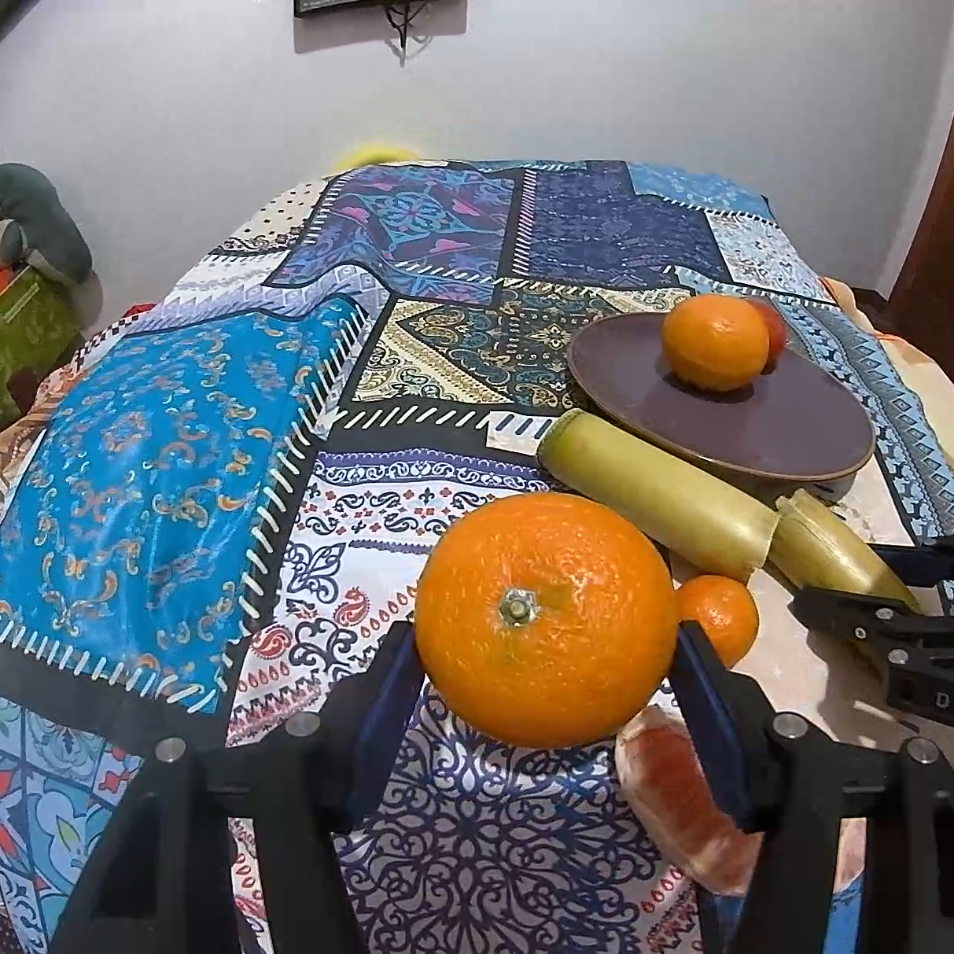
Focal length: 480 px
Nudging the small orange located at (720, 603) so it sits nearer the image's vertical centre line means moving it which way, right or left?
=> left
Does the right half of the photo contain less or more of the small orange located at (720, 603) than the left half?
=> more
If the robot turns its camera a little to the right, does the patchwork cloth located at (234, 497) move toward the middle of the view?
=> no
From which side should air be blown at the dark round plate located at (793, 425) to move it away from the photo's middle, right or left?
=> left
